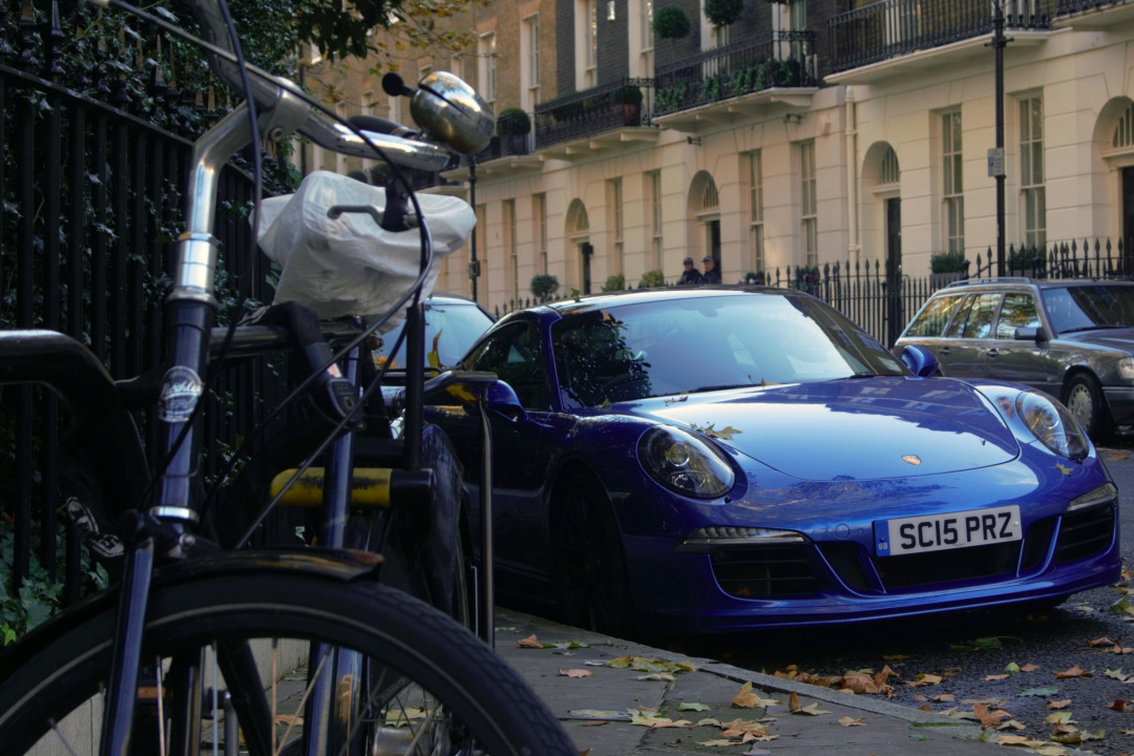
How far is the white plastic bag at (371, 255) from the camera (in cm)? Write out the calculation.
Edge pixels: (258, 229), (472, 229)
Physical size ~ 35.5 cm
Size in pixels = 472 - 258 = 214 px
Focal length ~ 1600 px
Depth = focal length * physical size / size in pixels = 1600 * 35.5 / 214 = 265.4 cm
